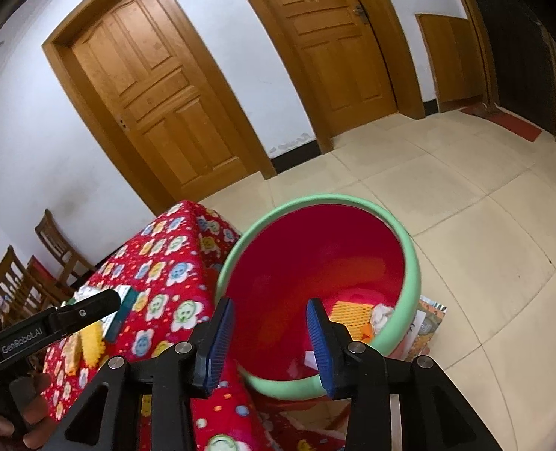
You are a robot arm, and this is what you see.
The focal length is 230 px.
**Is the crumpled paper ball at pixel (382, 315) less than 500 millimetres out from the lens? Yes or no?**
yes

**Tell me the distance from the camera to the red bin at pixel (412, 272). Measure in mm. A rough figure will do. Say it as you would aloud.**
one hundred sixty-three millimetres

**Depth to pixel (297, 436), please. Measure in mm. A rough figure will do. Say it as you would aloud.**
one hundred fifty-three millimetres

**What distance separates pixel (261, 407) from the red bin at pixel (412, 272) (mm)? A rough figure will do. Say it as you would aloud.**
two hundred five millimetres

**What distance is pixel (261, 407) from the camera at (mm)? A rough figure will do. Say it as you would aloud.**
one hundred ninety-three millimetres

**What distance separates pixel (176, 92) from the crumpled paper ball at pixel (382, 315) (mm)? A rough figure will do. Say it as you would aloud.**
one thousand seven hundred twenty-six millimetres

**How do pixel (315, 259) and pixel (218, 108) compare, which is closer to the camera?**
pixel (315, 259)

